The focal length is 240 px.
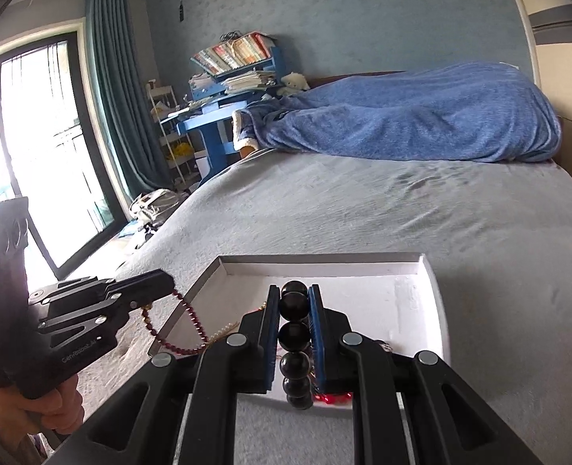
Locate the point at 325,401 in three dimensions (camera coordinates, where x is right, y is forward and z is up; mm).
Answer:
(32, 166, -140)

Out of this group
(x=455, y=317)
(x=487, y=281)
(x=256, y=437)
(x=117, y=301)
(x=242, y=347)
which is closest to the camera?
(x=242, y=347)

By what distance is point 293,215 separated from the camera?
0.507m

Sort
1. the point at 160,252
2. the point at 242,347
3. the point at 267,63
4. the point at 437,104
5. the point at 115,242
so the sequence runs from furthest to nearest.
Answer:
the point at 115,242
the point at 267,63
the point at 437,104
the point at 160,252
the point at 242,347

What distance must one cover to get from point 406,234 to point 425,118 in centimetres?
60.3

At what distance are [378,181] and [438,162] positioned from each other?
0.281 metres

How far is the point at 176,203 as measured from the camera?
1.537 m

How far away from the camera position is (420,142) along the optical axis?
2.323 feet

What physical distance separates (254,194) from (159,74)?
213.2 cm

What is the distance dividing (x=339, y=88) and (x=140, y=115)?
161.9cm

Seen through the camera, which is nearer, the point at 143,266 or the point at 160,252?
the point at 143,266

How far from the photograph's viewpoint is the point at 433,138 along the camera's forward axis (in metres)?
0.679

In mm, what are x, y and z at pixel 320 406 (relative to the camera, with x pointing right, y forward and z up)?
(24, 145, -128)

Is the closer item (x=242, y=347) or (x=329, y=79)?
(x=242, y=347)

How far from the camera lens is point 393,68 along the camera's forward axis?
122.2 centimetres

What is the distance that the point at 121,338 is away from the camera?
0.282 metres

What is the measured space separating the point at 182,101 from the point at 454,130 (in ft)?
6.978

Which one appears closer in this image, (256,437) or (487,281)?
(256,437)

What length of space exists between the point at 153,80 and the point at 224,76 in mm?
822

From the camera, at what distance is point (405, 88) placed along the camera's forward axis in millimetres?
813

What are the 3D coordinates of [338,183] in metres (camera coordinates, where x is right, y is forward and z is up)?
(0.135, 0.605, 0.126)

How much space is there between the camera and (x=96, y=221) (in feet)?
5.306

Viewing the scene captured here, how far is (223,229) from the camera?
0.519 m
